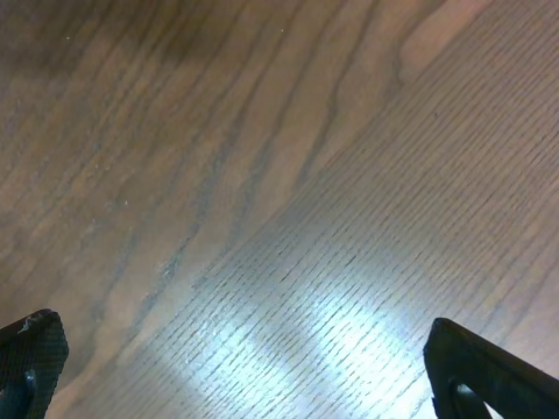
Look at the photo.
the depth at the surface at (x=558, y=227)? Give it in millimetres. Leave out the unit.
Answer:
242
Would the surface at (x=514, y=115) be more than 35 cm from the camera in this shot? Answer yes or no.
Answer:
No.
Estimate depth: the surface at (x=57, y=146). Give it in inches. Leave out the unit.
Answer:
7
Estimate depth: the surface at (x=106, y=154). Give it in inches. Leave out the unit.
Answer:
7
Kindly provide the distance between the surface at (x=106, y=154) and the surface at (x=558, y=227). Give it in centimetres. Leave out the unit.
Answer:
26
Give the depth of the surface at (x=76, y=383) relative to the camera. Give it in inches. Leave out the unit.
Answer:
8
